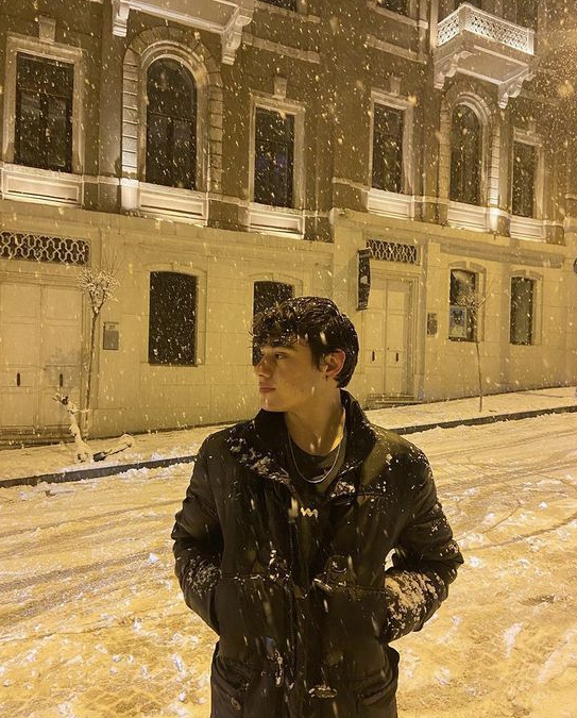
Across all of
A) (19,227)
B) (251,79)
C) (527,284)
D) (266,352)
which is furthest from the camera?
(527,284)

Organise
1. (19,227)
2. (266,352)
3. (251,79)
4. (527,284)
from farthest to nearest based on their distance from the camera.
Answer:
1. (527,284)
2. (251,79)
3. (19,227)
4. (266,352)

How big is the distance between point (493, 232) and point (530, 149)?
152 inches

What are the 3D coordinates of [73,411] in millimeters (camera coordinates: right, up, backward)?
(-3777, -917, -10285)

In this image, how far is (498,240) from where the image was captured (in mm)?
19049

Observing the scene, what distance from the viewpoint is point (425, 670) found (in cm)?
381

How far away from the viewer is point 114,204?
13571mm

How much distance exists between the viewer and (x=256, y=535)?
1.79 m

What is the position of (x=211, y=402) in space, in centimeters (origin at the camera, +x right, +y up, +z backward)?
(-192, -109, -1463)

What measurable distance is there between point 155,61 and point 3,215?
17.8 ft

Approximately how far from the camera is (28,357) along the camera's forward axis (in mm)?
12742

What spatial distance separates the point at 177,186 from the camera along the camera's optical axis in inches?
576

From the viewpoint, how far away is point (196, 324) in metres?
14.6

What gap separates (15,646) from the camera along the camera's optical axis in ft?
13.6

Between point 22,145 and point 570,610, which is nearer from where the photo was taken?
point 570,610

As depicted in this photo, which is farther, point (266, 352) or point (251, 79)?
point (251, 79)

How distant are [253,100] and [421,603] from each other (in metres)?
15.6

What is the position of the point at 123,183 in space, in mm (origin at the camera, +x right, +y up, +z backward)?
(-3836, 4083, -13636)

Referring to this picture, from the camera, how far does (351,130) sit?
16.6 meters

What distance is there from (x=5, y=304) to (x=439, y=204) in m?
12.6

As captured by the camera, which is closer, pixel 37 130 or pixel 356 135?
pixel 37 130

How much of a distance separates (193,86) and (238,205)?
3.12 m

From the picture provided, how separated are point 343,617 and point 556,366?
20.8 m
